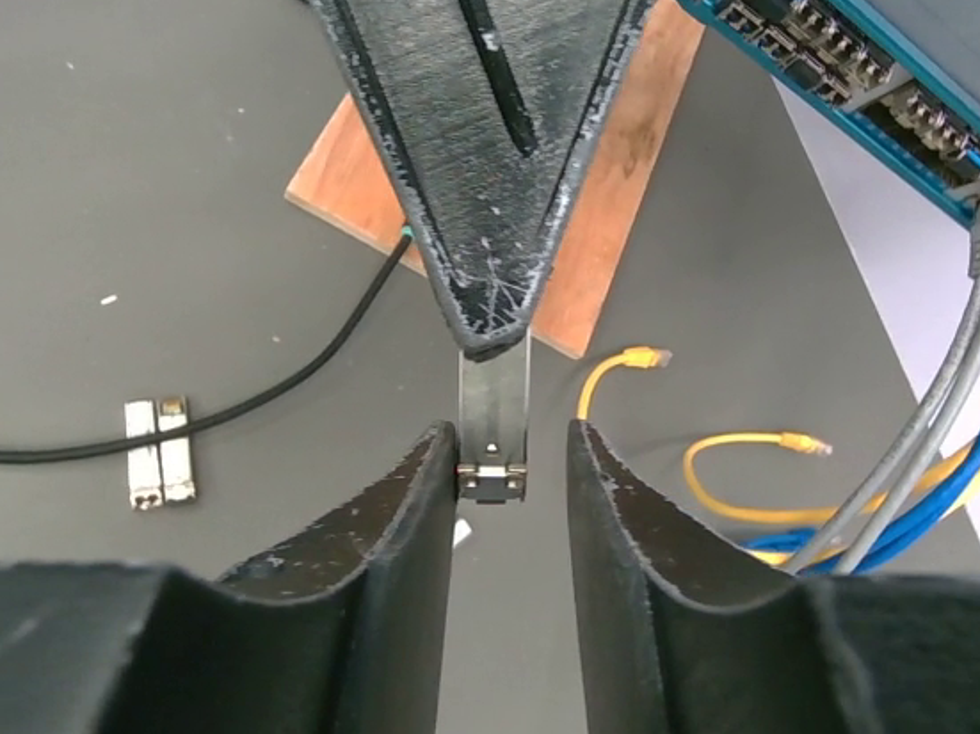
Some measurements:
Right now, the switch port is 7 inches from the gripper tips.
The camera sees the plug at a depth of 5 inches.
